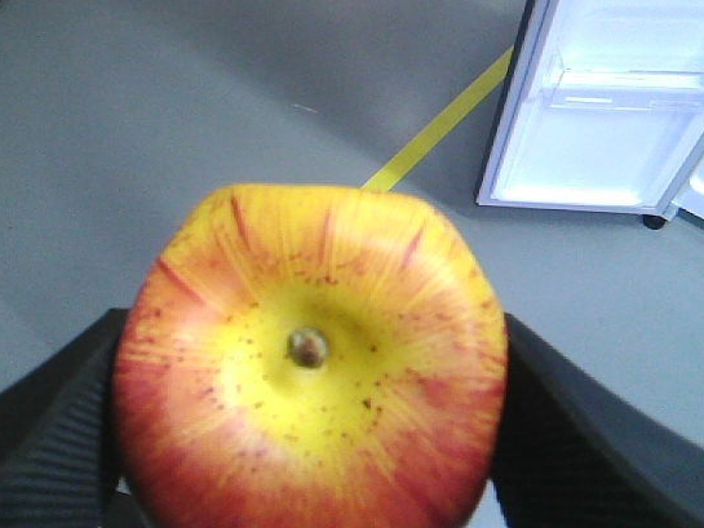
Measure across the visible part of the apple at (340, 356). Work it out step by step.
True size ≈ 6.1 cm
Edge pixels: (116, 356), (505, 356)
Size in the image = 505 - 116 = 389 px
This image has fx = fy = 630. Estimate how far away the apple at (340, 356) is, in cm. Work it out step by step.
Depth = focal length * true size / size in the image = 630 * 6.1 / 389 = 9.9 cm
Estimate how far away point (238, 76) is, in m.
1.75
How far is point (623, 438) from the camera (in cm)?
7.9
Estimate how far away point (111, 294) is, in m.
1.33
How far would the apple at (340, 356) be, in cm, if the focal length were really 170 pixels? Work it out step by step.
Depth = focal length * true size / size in the image = 170 * 6.1 / 389 = 2.7 cm
